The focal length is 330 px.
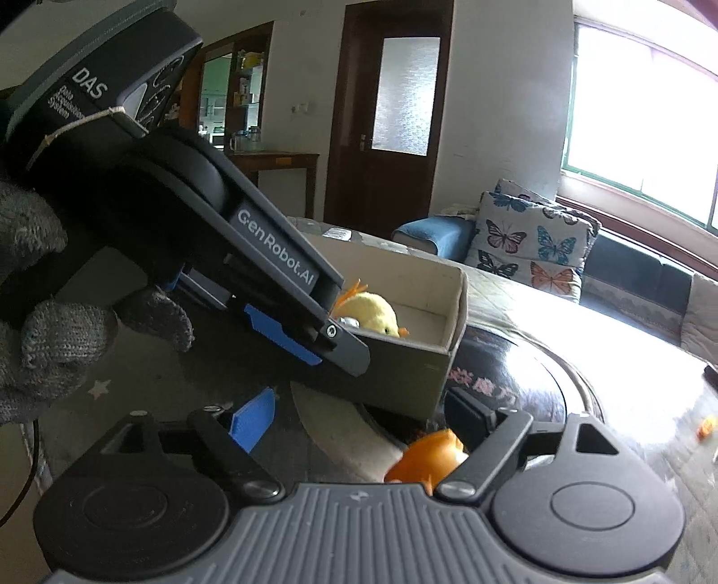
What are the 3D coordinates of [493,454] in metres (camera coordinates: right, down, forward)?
(0.031, 0.033, 0.069)

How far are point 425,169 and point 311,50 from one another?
1.402m

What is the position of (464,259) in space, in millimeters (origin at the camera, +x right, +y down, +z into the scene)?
(541, -272, 1666)

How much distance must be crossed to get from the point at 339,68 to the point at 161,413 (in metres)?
2.606

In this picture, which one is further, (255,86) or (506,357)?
(255,86)

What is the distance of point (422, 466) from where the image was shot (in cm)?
16.8

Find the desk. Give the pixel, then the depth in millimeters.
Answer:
(337, 427), 245 millimeters

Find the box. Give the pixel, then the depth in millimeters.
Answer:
(404, 378), 246 millimeters

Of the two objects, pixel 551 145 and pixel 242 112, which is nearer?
pixel 551 145

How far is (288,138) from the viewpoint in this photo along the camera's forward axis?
2.451 metres

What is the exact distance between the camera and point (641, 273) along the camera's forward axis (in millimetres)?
1268

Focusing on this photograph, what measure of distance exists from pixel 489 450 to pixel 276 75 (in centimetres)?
312.6

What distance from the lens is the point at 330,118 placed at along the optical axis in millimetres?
2218

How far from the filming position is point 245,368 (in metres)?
0.290

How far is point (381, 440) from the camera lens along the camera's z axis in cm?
23.8

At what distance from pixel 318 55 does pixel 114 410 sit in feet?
9.144

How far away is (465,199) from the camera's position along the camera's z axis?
6.289 ft

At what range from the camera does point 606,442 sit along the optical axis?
6.5cm

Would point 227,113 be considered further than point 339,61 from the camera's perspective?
Yes
